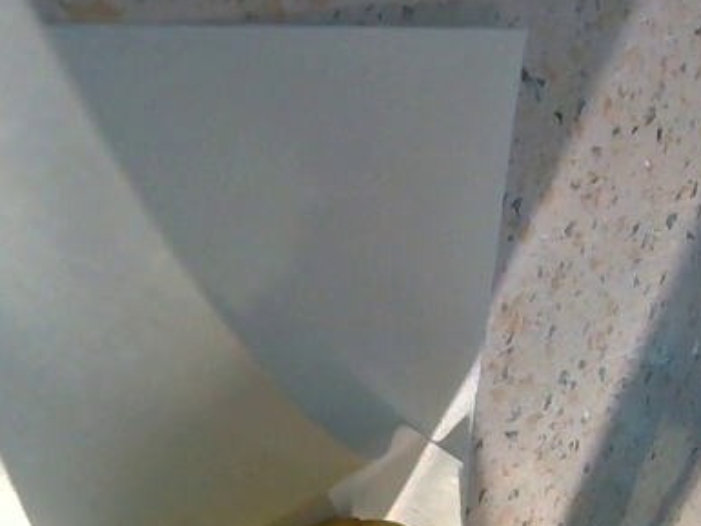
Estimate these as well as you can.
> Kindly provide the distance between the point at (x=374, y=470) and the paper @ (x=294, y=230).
0.037 m
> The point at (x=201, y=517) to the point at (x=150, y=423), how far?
0.014 m
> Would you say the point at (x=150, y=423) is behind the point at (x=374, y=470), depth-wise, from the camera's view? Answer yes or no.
No
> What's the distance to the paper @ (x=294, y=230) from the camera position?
0.073 m
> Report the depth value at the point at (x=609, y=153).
0.114 m
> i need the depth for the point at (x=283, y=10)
0.066 m
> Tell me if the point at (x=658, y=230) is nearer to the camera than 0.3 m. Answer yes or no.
Yes
